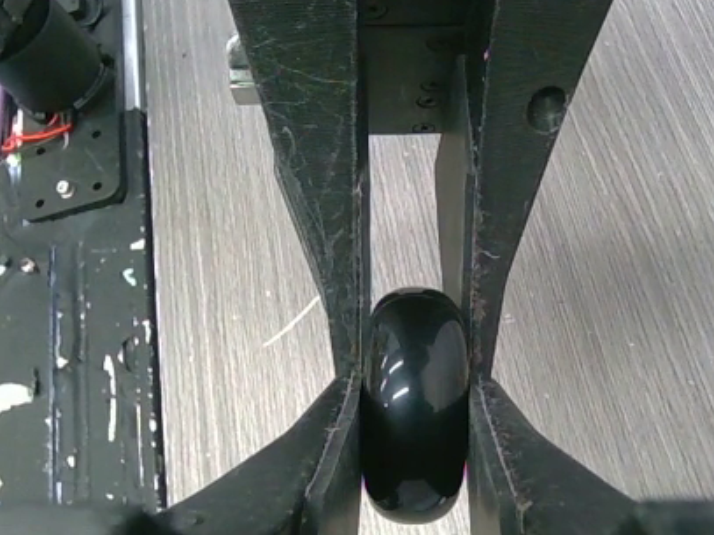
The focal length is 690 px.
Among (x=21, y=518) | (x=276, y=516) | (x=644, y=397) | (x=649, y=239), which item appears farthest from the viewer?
(x=649, y=239)

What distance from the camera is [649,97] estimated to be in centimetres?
37.5

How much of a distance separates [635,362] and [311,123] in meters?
0.252

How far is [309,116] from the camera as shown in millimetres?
126

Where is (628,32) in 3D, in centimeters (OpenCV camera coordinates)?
(15.9, -13.7, 39.5)

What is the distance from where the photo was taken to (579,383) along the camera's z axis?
326mm

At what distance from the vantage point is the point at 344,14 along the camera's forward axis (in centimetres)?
11.2

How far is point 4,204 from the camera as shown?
47.0 cm

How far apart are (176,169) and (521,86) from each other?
35.5 cm

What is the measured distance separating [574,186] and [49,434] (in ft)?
1.049

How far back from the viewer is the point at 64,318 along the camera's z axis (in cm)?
42.3

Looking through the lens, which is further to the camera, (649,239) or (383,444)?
(649,239)

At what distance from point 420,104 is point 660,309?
21.5 cm

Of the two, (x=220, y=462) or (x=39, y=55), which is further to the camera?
(x=39, y=55)

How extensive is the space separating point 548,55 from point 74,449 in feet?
1.164

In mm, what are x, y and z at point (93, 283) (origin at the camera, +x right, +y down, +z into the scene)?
(-156, 10, 429)

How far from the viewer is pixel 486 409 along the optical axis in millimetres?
116

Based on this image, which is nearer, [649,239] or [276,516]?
[276,516]

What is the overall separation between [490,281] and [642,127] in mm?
270

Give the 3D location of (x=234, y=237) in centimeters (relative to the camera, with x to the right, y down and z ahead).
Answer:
(-7.1, -1.7, 41.5)

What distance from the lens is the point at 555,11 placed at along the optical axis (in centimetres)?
11.3

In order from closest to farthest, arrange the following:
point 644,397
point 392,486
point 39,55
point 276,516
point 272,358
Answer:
1. point 276,516
2. point 392,486
3. point 644,397
4. point 272,358
5. point 39,55

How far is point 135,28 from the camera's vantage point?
50.4cm
